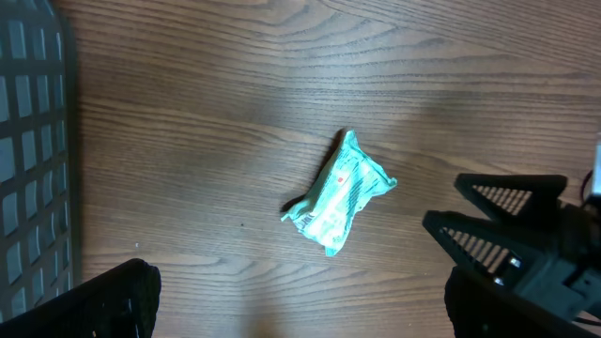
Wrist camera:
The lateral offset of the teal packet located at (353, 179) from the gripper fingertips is 54 millimeters right.
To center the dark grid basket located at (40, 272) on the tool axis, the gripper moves 203 millimeters left and 104 millimeters down.
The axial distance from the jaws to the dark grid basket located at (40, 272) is 105 millimeters.
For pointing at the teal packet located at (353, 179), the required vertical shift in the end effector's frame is down.
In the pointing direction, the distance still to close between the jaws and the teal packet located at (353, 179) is 206 millimeters.
